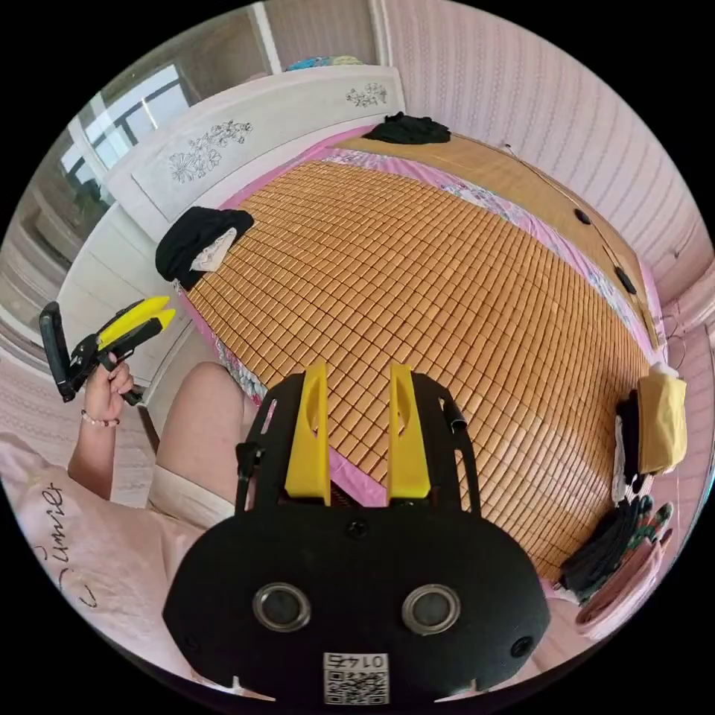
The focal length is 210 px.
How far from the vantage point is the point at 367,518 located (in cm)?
4.6

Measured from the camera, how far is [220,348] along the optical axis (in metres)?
0.38

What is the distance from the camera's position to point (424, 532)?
0.04m

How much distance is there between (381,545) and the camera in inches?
1.58

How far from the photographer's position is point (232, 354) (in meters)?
0.36

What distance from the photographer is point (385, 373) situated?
1.095 feet

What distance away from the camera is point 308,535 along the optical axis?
42mm

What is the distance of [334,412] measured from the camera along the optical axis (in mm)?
315

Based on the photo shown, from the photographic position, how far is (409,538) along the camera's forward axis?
0.04m
